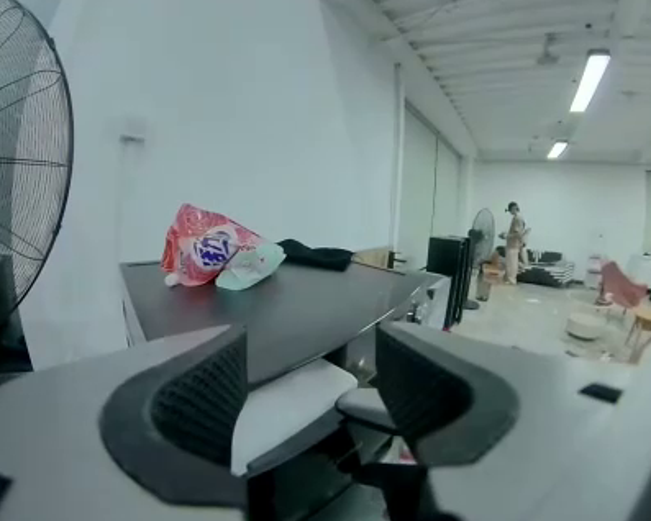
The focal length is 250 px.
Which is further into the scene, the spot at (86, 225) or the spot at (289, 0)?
the spot at (289, 0)
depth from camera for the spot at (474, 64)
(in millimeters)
1849 millimeters
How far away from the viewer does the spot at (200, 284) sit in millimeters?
468 millimeters
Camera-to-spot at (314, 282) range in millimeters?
567 millimeters
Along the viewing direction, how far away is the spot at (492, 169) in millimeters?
4147 millimeters
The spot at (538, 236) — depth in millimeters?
3932 millimeters
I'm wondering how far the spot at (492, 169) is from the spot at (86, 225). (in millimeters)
5647 millimeters
